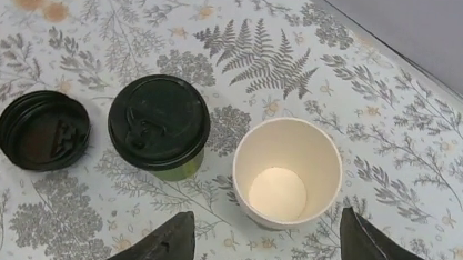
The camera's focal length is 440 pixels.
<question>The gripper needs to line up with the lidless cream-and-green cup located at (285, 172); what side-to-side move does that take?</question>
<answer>Right 1.6 cm.</answer>
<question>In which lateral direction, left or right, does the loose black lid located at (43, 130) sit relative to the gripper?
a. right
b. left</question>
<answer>b. left</answer>
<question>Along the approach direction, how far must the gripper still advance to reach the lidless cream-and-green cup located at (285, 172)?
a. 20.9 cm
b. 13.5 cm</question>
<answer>a. 20.9 cm</answer>
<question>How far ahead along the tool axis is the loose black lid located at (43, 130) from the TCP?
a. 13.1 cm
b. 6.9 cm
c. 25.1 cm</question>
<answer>c. 25.1 cm</answer>
